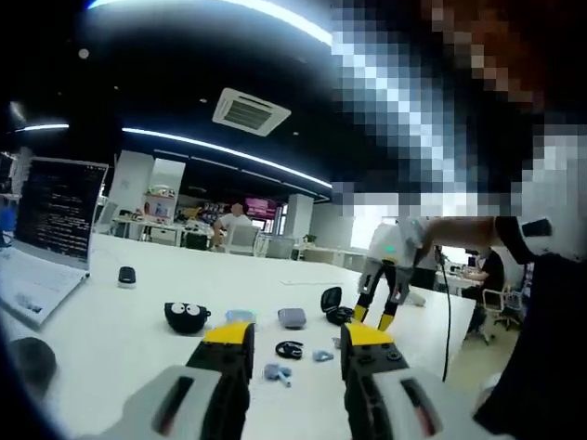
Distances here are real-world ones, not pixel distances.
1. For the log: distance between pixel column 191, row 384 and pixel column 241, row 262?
3.1ft.
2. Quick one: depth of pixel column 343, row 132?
9.0ft.
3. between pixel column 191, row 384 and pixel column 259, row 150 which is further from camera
Pixel column 259, row 150.
